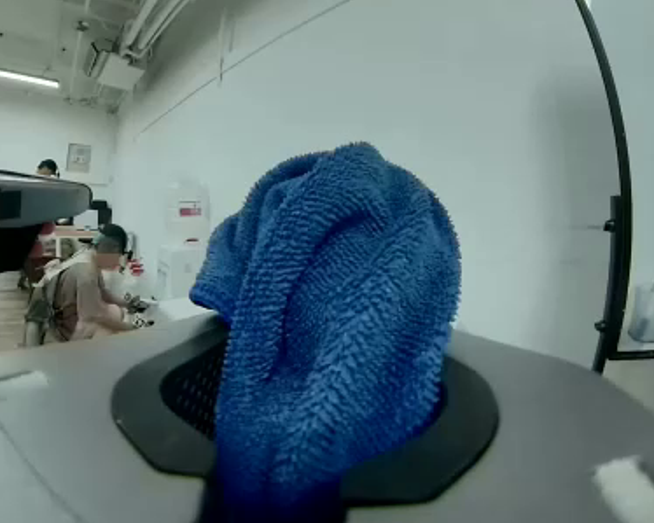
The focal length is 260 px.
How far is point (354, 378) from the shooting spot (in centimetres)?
6.8

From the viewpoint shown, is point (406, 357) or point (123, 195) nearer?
point (406, 357)

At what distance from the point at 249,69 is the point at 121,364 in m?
1.818

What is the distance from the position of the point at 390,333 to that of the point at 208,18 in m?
2.910

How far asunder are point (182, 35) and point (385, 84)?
2775 mm

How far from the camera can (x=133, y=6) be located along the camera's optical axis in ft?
4.816

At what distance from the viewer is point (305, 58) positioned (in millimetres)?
1060

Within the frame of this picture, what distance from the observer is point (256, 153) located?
1.368 m

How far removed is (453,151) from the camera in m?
0.775

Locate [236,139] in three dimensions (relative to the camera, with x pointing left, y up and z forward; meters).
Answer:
(0.571, 0.748, 1.467)

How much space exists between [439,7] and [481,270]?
0.969 m

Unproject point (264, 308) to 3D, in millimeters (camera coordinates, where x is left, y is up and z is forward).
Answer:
(16, -13, 70)

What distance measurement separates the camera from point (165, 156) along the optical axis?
2208 millimetres

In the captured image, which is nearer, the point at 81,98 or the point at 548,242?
the point at 548,242

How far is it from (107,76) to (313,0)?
10.921 feet

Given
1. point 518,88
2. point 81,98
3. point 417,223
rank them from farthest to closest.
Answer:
point 81,98 > point 518,88 > point 417,223

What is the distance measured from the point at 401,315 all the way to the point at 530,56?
1.004 metres

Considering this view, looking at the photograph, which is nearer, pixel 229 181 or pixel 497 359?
pixel 497 359

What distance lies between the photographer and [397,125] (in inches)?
34.21

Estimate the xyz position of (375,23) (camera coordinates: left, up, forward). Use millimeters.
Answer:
(-231, 986, 816)

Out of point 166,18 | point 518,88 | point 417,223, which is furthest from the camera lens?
point 166,18

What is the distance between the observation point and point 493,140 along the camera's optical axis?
69.4 centimetres

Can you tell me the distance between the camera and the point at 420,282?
7.2cm
